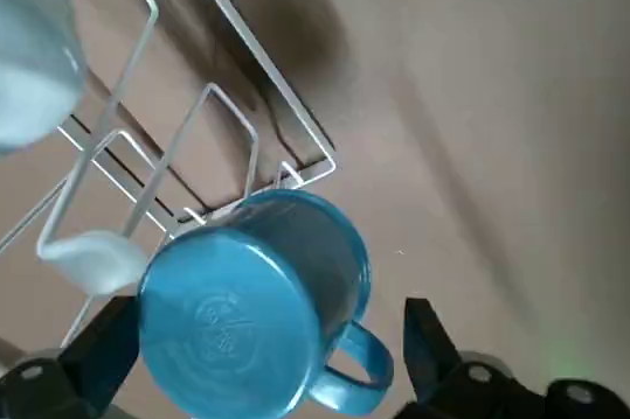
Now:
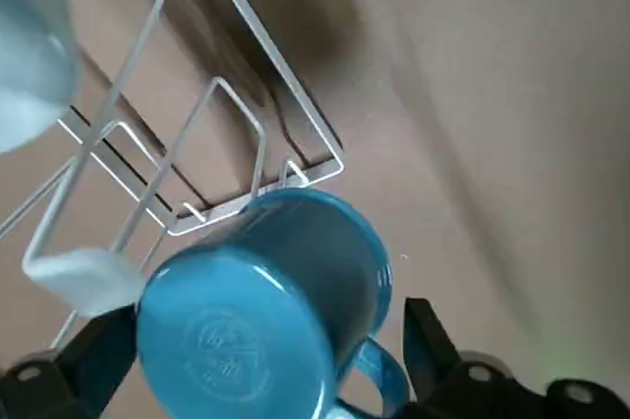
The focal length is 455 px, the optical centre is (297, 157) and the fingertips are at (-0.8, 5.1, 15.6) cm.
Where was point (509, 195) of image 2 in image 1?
[500, 193]
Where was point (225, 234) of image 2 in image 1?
[220, 223]
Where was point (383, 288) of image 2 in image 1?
[364, 279]
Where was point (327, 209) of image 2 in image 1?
[315, 209]
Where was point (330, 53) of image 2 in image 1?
[317, 58]
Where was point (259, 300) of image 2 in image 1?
[253, 278]
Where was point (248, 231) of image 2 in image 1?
[242, 220]
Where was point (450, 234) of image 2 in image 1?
[445, 232]
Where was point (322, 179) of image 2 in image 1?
[314, 179]
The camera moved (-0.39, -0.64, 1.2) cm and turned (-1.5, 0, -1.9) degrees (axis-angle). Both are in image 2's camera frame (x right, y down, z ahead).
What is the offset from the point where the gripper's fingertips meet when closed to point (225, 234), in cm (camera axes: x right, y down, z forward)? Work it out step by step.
Match in image 1: (220, 223)
Lens distortion: small
Without the rotation = (220, 223) rotated by (1.5, 0, 1.9) degrees = (218, 208)
Disparity in y = 208 - 234 = -26 px
Pixels from centre = 208 - 157 = 51 px
Depth = (focal length * move down - pixels from centre * move ahead) / disparity = (455 * (-0.64) - 51 * 1.2) / (-26) = (-291.2 - 61.2) / (-26) = -352.4 / (-26) = 13.6 cm
Right of the camera = (x - centre x) * depth / focal length = (225 - 297) * 13.6 / 455 = -2.2 cm
Down from the camera = (y - centre y) * depth / focal length = (234 - 157) * 13.6 / 455 = 2.3 cm
Offset = (right, down, depth) - fingertips = (-2.2, 2.3, 13.6) - (-0.8, 5.1, 15.6) = (-1.4, -2.8, -2.0) cm
Is that point where the fingertips would close? no
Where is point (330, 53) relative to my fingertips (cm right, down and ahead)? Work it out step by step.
Match in image 1: (317, 58)
Lens distortion: small
Without the rotation = (317, 58) rotated by (1.5, 0, 1.9) degrees = (321, 46)
Disparity in x = 321 - 330 = -9 px, too small to triangulate
Depth ≈ 23.2 cm
Right of the camera = (x - centre x) * depth / focal length = (330 - 297) * 23.2 / 455 = 1.7 cm
Down from the camera = (y - centre y) * depth / focal length = (53 - 157) * 23.2 / 455 = -5.3 cm
Offset = (right, down, depth) - fingertips = (1.7, -5.3, 23.2) - (-0.8, 5.1, 15.6) = (2.5, -10.4, 7.6) cm
Is that point where the fingertips would close? no
